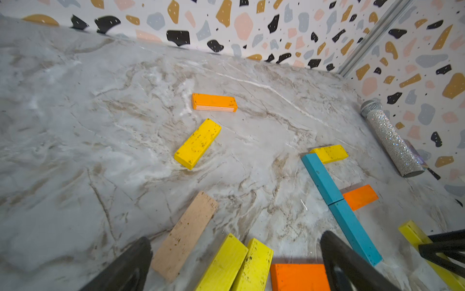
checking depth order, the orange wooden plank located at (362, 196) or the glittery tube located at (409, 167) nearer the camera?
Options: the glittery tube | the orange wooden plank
the orange wooden plank

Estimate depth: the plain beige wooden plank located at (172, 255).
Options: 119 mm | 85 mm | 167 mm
167 mm

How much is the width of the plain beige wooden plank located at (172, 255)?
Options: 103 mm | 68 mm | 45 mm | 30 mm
30 mm

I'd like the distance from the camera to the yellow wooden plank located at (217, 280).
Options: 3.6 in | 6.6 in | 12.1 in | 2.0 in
6.6 in

